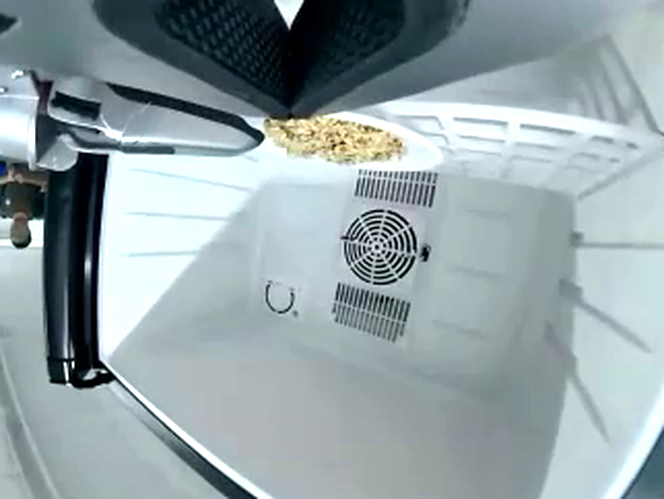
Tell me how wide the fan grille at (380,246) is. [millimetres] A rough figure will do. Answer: 80
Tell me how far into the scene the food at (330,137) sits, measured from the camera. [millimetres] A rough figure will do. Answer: 171
